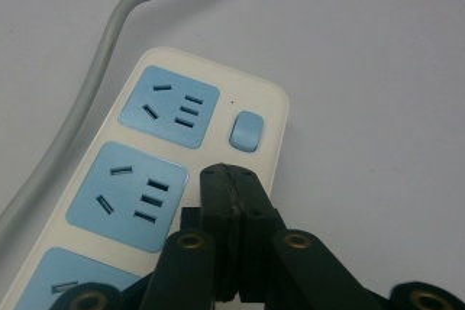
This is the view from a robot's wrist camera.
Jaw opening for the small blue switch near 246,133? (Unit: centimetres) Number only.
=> 1.1
